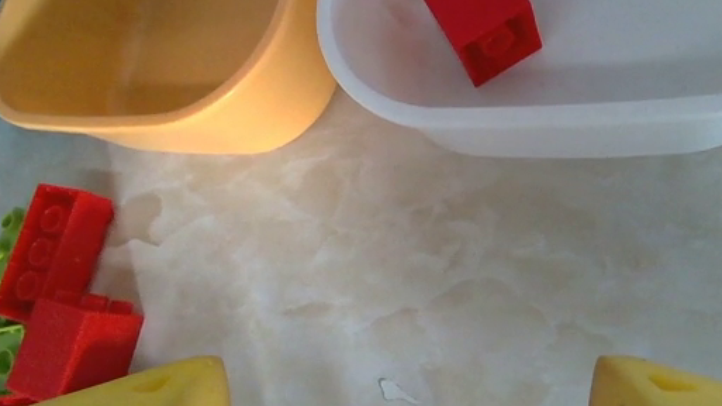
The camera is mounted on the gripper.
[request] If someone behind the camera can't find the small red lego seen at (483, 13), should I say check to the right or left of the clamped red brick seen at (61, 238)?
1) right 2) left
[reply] 1
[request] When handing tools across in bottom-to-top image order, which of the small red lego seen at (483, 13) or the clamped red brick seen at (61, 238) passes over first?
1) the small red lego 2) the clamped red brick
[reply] 2
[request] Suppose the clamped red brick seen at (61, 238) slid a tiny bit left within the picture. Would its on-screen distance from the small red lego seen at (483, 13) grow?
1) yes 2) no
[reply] 1
